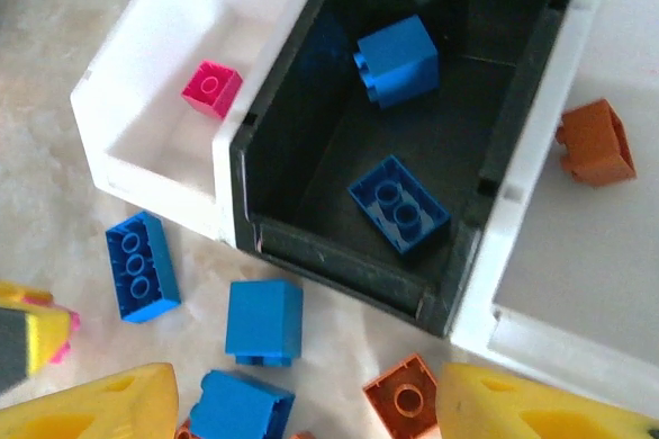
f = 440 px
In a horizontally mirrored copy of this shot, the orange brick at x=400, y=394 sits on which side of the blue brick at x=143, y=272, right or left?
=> left
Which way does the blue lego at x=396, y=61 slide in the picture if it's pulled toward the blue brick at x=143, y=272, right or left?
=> left
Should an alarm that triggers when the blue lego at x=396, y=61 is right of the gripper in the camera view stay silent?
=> no
